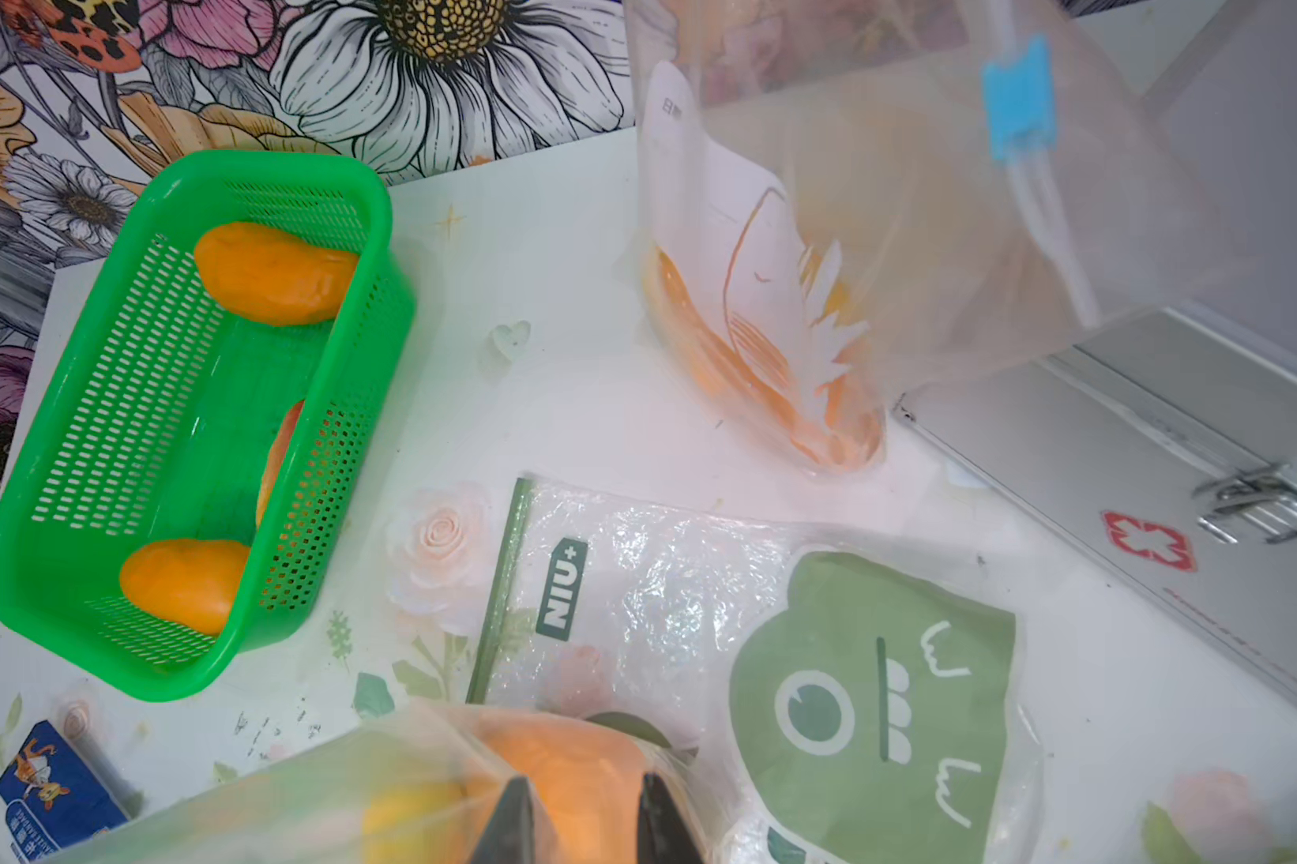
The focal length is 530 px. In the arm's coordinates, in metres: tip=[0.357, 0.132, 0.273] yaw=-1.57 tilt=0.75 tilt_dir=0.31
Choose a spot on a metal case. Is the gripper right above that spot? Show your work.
Metal case: pixel (1193, 492)
Spot straight below the gripper: (697, 684)
Error right in the picture ≈ 0.209 m
Error up in the picture ≈ 0.083 m
Picture right, in the arm's axes = (cos(yaw), sin(yaw)) = (cos(-1.57), sin(-1.57)) = (0.001, -1.000)
Picture up, in the arm's axes = (-sin(yaw), cos(yaw)) = (1.000, 0.001)
Move = error right · picture right + error up · picture up = 0.209 · (0.001, -1.000) + 0.083 · (1.000, 0.001) = (0.083, -0.209) m
Target = tip + move = (0.357, 0.132) + (0.083, -0.209) = (0.440, -0.077) m
Distance to move = √(0.083² + (-0.209)²) = 0.225 m
Lined up (within 0.02 m)? 0.225 ≥ 0.02, so no
